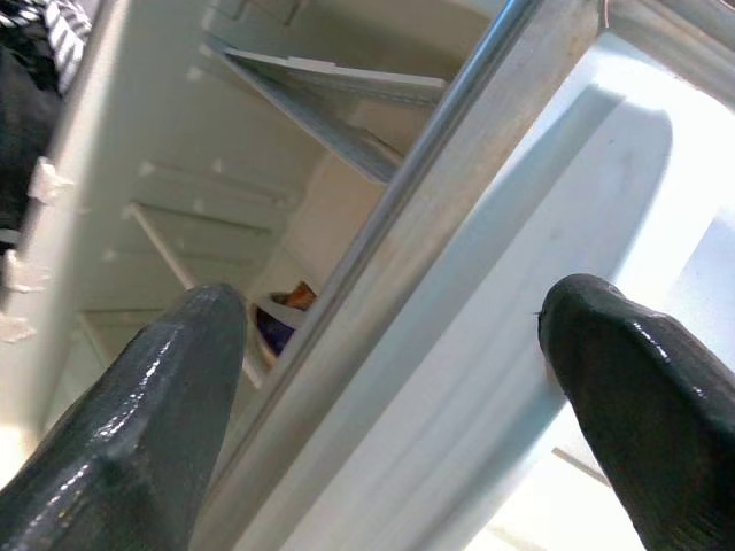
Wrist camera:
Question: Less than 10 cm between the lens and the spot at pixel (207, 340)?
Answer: Yes

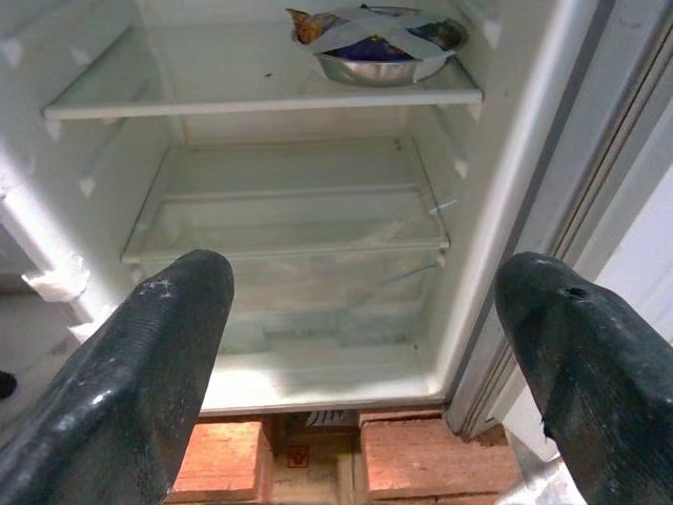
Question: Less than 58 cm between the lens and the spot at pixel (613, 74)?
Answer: Yes

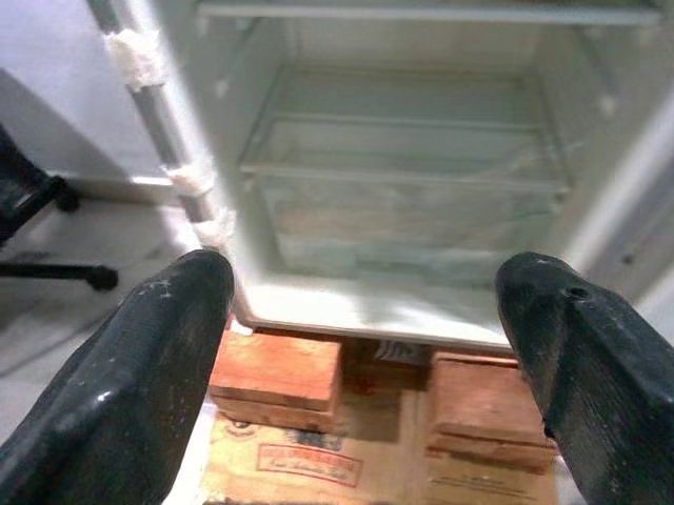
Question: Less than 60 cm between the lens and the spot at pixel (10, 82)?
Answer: No

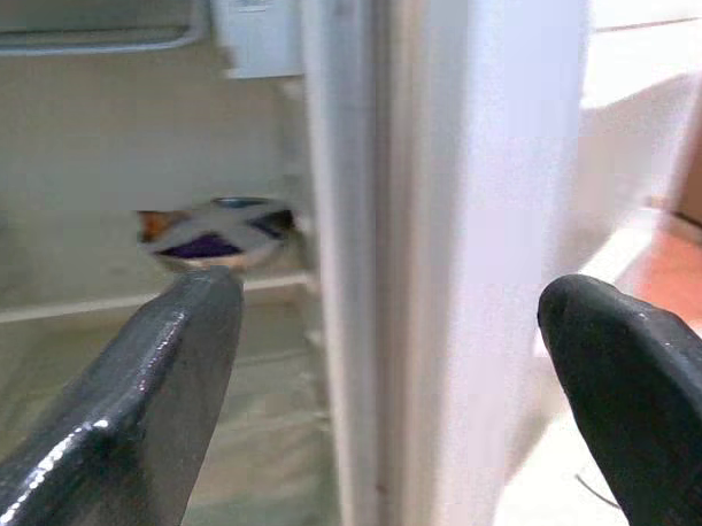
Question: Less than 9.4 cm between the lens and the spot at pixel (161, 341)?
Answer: Yes

